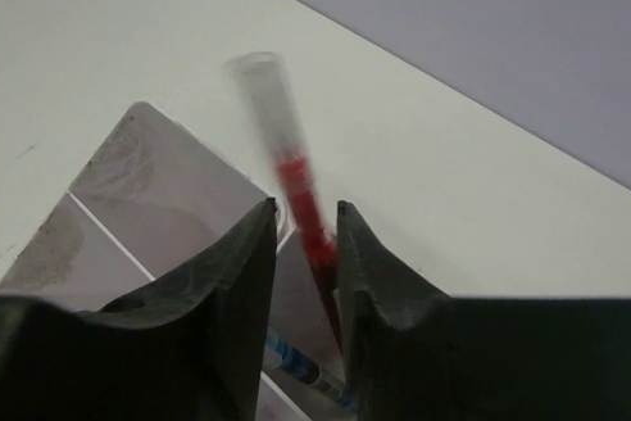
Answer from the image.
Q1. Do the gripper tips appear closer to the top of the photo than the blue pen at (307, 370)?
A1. yes

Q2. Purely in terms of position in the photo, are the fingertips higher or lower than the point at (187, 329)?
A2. higher

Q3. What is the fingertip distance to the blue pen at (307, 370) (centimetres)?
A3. 7.6 centimeters

